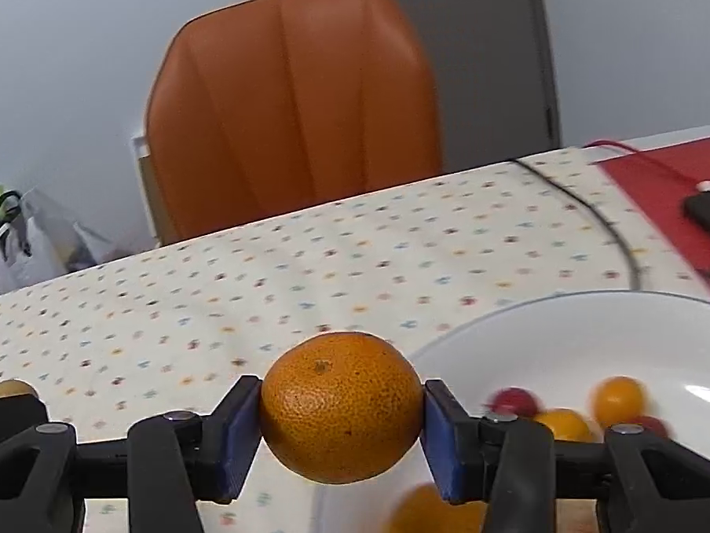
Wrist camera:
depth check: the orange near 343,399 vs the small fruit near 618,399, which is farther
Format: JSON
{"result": "small fruit"}
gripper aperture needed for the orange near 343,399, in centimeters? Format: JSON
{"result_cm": 3.6}
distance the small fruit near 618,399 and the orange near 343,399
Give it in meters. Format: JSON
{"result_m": 0.150}
